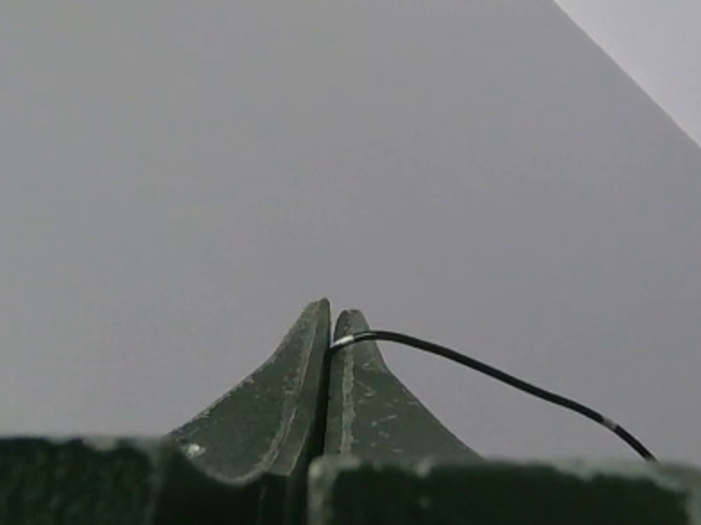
What distance separates pixel (336, 232) from the camera? No need to be exact.

About 70 cm from the camera.

Pixel (449, 68) — depth? No need to be exact.

It's 77 cm away.

How far away does pixel (422, 154) sit from the point where this was shot? No need to be exact.

About 74 cm from the camera.

